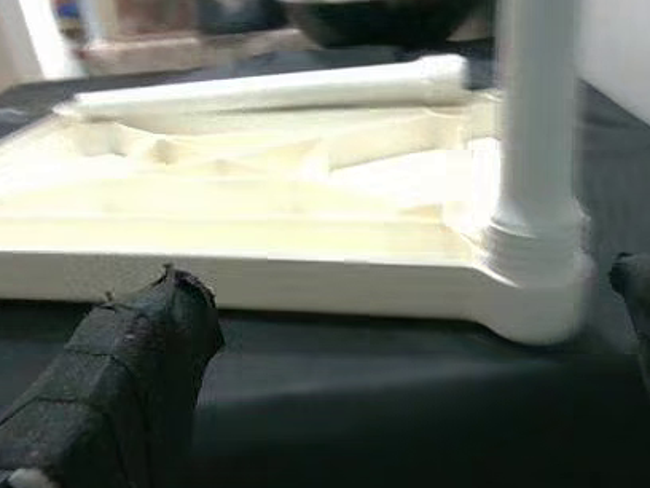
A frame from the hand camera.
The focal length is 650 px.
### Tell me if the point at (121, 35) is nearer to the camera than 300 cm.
Yes

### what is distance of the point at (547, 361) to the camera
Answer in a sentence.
It's roughly 30.4 cm from the lens.

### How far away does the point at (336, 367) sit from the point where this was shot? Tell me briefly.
Depth: 31.8 cm.

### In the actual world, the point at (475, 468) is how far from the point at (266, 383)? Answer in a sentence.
It comes to 10.7 cm.

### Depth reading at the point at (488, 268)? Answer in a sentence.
That's 31.8 cm.

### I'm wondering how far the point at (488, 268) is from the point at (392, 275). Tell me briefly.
Roughly 5.0 cm in a straight line.

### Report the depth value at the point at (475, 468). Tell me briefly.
Roughly 30.6 cm.

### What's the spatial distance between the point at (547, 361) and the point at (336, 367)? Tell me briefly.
Estimated: 10.1 cm.

